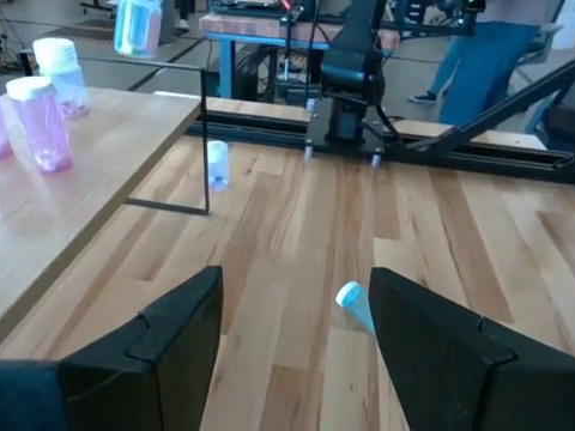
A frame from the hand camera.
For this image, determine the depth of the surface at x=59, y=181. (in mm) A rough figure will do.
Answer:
259 mm.
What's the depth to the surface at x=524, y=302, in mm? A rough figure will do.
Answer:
401 mm.
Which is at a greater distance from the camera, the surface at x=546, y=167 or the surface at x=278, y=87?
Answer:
The surface at x=278, y=87.
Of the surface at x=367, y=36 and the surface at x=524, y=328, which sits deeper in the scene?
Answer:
The surface at x=367, y=36.
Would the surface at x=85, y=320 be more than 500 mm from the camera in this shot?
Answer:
No.
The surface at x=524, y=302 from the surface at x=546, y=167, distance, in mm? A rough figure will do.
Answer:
305 mm.
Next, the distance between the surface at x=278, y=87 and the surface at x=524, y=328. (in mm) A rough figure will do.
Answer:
2349 mm.
